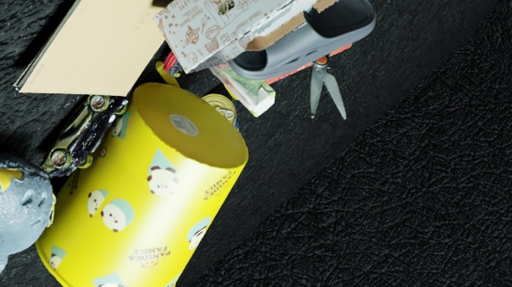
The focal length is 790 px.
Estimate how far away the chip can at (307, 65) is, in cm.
128.9
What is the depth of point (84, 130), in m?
0.996
